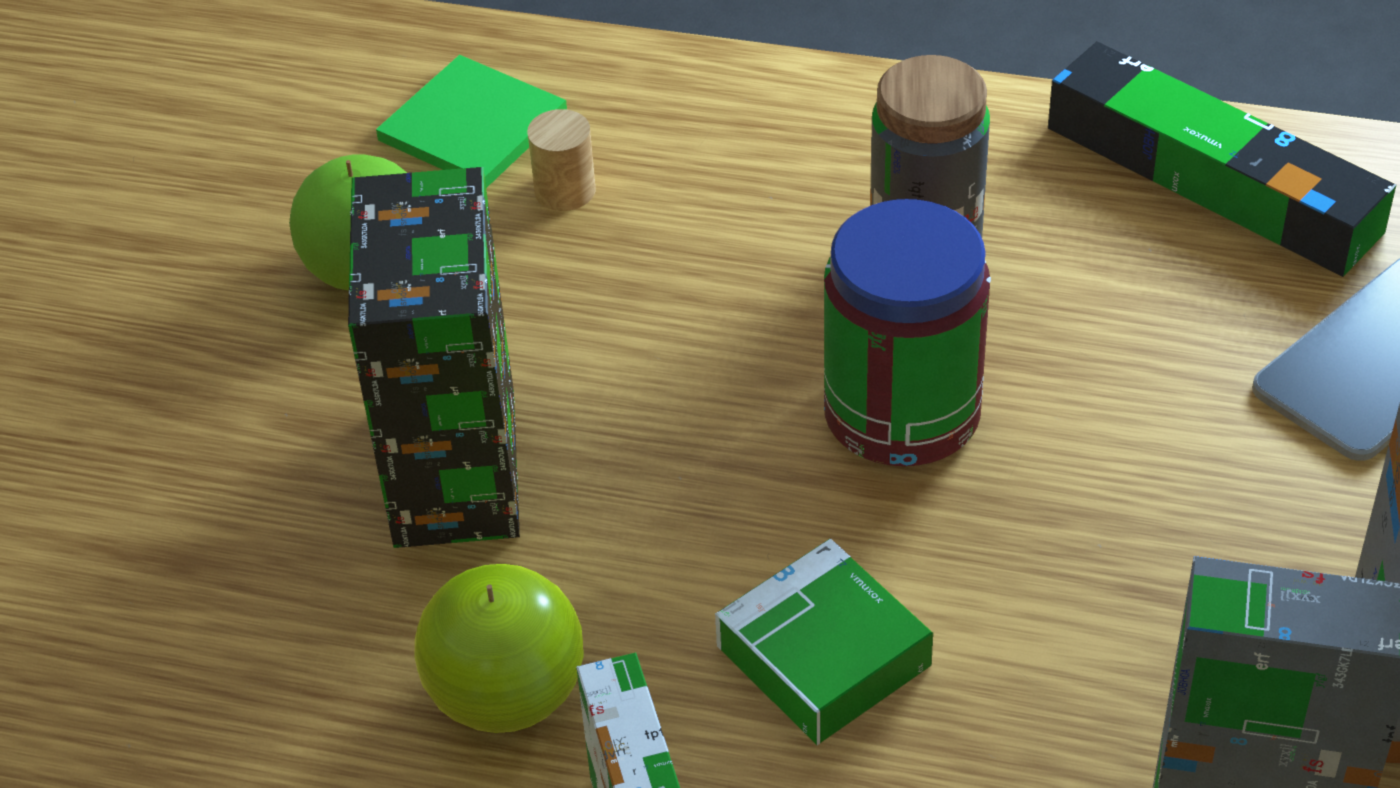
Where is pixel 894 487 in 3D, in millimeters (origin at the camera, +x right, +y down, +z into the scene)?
(100, 48, 1258)

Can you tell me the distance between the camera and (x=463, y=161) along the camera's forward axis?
1.426 metres

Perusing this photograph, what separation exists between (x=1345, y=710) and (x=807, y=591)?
0.928 feet

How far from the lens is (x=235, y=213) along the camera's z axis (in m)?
1.416

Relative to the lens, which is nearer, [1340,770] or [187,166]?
[1340,770]

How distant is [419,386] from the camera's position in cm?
115.6

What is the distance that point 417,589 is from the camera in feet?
4.016

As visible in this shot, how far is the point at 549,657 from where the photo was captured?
1.122 m

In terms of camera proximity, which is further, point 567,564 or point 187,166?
point 187,166

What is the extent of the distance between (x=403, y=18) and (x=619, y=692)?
610 mm

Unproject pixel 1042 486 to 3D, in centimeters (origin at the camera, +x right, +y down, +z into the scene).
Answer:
(17.5, 4.7, 125.5)

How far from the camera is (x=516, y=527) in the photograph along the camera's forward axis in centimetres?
123.8

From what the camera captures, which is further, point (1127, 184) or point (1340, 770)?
point (1127, 184)

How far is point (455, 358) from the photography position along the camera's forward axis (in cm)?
114.4

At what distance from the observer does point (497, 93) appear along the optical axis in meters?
1.466

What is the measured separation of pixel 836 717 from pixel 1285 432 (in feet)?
0.989

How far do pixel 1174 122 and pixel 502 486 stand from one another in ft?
1.473
